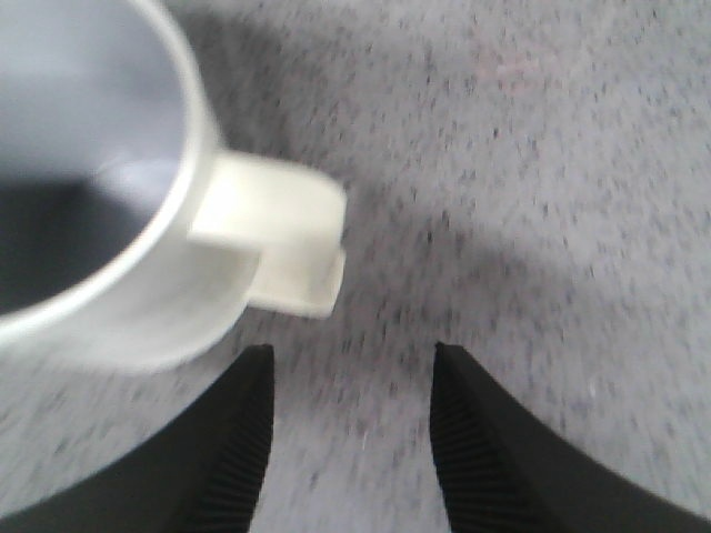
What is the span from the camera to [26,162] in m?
0.177

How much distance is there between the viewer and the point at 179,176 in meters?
0.113

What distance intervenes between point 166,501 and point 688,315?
19.1cm

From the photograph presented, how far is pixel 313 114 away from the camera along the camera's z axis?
0.214 m

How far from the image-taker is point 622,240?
0.200m

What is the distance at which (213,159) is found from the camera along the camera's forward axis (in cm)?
11.8

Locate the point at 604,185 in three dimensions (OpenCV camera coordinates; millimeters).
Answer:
(94, -25, 206)

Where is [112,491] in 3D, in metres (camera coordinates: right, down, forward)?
(-0.027, 0.027, 0.063)

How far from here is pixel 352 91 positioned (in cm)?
21.8

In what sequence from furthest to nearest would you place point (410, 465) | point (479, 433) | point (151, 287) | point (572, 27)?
point (572, 27) > point (410, 465) > point (151, 287) > point (479, 433)

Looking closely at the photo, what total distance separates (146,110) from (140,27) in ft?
0.122

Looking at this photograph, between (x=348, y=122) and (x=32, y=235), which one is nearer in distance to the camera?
(x=32, y=235)

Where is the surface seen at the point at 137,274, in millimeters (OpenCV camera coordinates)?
(-43, 4, 110)

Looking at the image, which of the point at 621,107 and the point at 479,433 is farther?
the point at 621,107

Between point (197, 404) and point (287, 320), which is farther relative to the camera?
point (287, 320)

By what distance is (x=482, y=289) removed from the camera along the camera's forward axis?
194mm

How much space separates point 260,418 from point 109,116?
11.9cm

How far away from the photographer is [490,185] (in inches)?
8.05

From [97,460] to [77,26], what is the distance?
131mm

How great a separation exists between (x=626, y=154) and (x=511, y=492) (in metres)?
0.178

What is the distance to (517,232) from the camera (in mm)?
200

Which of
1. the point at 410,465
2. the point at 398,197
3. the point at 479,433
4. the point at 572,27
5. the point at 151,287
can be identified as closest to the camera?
the point at 479,433

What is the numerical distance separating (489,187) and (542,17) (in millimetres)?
82
